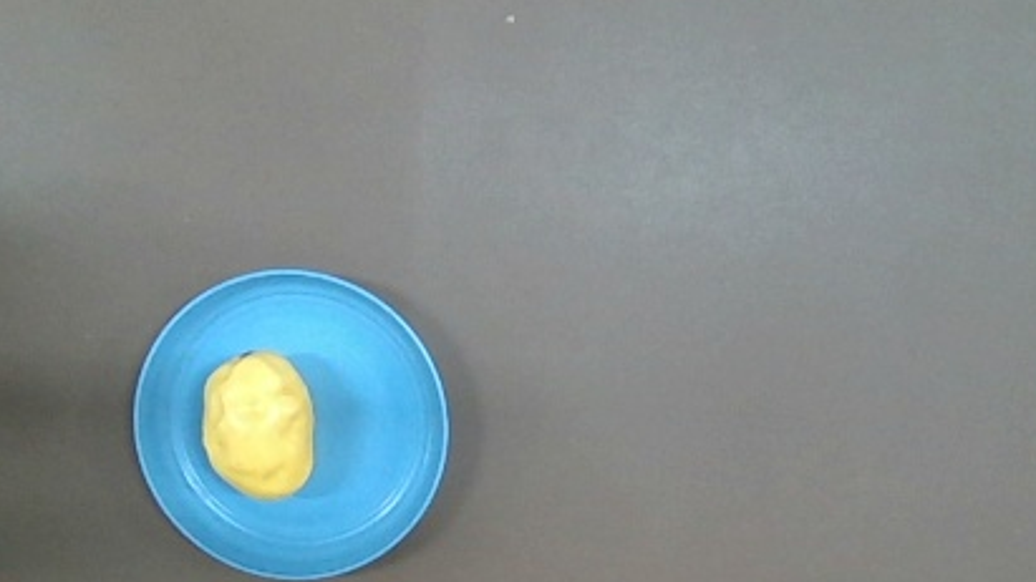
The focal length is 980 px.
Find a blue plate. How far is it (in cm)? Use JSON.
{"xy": [371, 376], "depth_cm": 62.0}
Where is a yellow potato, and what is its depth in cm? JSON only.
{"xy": [255, 401], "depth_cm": 57.6}
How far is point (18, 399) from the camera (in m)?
0.631
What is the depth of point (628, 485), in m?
0.641
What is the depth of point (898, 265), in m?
0.616
